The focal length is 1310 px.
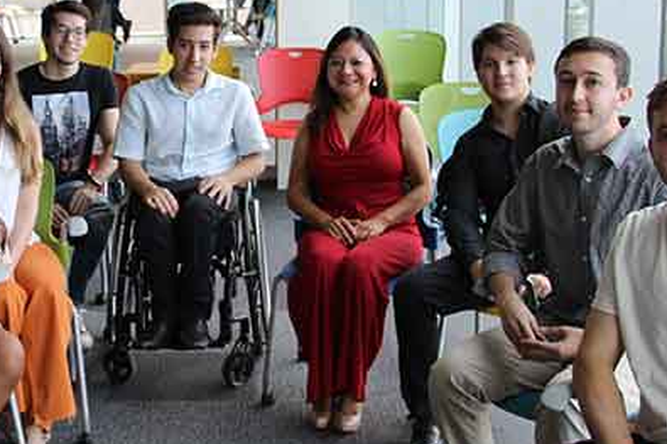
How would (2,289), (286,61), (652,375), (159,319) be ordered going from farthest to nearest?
(286,61) > (159,319) > (2,289) > (652,375)

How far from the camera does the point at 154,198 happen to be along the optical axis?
4.65m

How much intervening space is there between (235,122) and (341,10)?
3216 millimetres

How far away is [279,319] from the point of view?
5696 mm

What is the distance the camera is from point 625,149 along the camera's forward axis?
348 centimetres

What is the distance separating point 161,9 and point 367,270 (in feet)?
17.0

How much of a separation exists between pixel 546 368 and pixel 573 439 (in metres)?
0.46

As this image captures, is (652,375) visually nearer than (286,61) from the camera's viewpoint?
Yes

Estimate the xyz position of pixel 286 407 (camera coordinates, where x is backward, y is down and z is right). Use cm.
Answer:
(-467, 65, -17)

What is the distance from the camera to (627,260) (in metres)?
2.79

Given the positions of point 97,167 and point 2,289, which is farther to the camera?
point 97,167

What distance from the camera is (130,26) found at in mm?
9076

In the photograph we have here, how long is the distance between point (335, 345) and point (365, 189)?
55 cm

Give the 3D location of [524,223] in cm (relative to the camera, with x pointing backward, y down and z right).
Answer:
(-365, 0, 51)

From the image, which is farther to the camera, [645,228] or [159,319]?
[159,319]

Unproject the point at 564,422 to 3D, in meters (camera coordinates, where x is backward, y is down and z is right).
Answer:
(-3.05, 0.45, 0.51)

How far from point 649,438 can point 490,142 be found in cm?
155

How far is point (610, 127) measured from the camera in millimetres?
3522

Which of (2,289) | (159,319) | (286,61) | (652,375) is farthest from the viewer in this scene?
(286,61)

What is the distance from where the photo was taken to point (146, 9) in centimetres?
899

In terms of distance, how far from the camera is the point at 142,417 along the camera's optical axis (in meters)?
4.56

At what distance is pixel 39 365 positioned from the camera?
3.95m

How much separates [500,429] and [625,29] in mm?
1495
